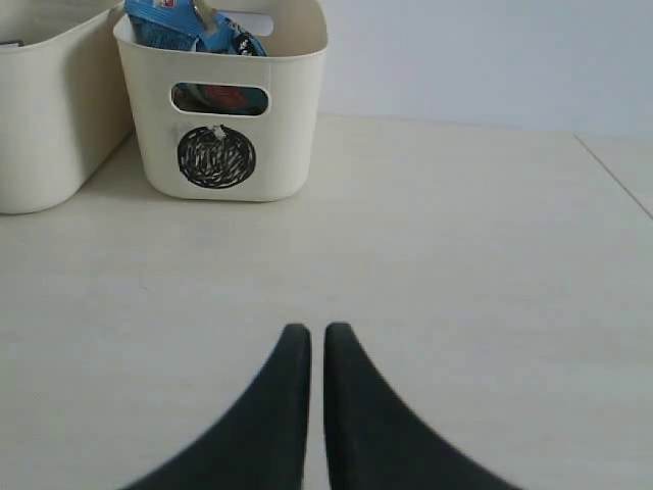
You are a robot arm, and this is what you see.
[request] Estimate the camera's range to the orange bag at [230, 99].
[reply] The camera is separated from the orange bag at [230, 99] by 0.426 meters.
[request] Let me know the depth of pixel [545, 330].
[reply] Pixel [545, 330] lies at roughly 0.374 meters from the camera.
[request] distance the orange bag at [230, 99] and pixel [214, 74]
[reply] The actual distance between the orange bag at [230, 99] and pixel [214, 74] is close to 0.036 meters.
[request] What distance is pixel [531, 209] from the camera at?
[reply] Pixel [531, 209] has a depth from the camera of 0.511 meters.
[request] Is it the case that pixel [42, 451] is closer to the camera than pixel [293, 384]? Yes or no?
[reply] no
